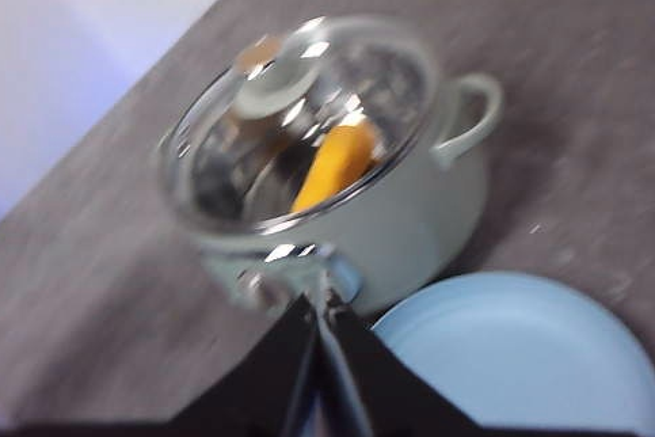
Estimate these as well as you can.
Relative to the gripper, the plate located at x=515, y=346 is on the right.
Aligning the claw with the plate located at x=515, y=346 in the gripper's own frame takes 13 cm right and 18 cm down.
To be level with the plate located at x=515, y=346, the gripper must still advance 23 cm.
